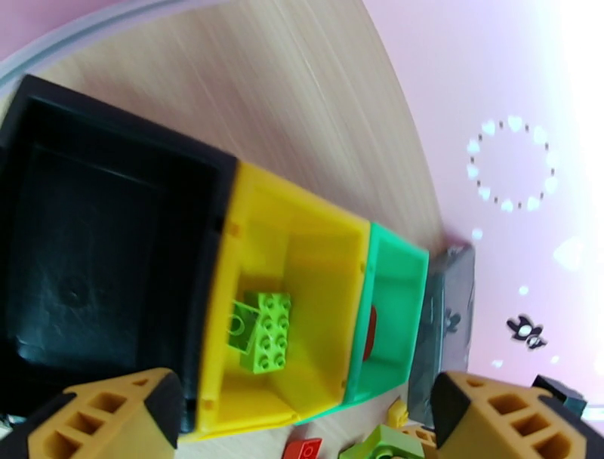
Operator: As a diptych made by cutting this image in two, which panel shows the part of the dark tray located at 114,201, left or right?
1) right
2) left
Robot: 2
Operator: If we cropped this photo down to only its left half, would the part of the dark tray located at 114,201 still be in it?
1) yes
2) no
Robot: 1
